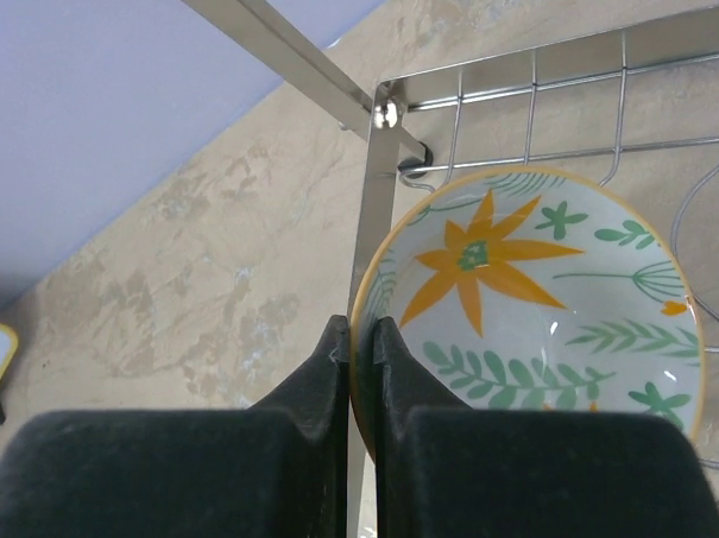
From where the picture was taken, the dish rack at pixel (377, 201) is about 235 millimeters away.
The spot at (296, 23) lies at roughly 348 millimeters from the camera.
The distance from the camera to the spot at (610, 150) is 241 millimeters.
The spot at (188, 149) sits 431 millimeters from the camera.
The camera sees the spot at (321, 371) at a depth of 97 millimeters.
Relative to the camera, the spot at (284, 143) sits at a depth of 374 millimeters.
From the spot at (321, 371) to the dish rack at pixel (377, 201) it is 150 millimeters.
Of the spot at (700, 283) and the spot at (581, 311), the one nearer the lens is the spot at (581, 311).
